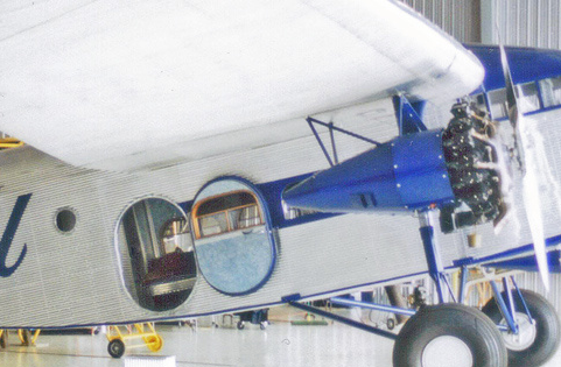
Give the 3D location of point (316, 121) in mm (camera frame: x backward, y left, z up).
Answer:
(-8310, -269, 474)

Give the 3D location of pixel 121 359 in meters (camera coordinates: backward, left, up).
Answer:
(-10.38, 1.53, -1.70)

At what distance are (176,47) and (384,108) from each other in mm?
2346

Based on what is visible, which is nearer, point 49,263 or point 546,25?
point 49,263

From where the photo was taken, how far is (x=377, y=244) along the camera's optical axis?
8437 mm

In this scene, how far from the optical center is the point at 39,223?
30.3 ft

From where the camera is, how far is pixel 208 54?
256 inches

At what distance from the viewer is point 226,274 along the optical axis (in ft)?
28.5

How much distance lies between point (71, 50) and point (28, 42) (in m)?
0.29

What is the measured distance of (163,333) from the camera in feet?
51.3

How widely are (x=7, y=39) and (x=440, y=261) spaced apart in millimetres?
3813

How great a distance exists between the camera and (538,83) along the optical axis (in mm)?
8465

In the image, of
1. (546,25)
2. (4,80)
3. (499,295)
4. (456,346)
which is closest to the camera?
(4,80)

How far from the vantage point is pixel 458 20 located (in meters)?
22.8

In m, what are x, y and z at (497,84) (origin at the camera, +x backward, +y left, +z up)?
(-8.66, -1.68, 0.78)

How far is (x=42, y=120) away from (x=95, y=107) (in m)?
0.44

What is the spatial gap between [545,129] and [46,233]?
4162 mm

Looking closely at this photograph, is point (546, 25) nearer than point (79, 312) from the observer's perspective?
No

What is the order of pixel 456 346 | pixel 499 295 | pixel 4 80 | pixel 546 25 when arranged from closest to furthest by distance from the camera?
pixel 4 80
pixel 456 346
pixel 499 295
pixel 546 25

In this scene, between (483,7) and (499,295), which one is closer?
(499,295)

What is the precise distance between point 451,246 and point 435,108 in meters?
1.06

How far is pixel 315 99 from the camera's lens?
25.6 feet

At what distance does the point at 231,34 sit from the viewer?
617 centimetres
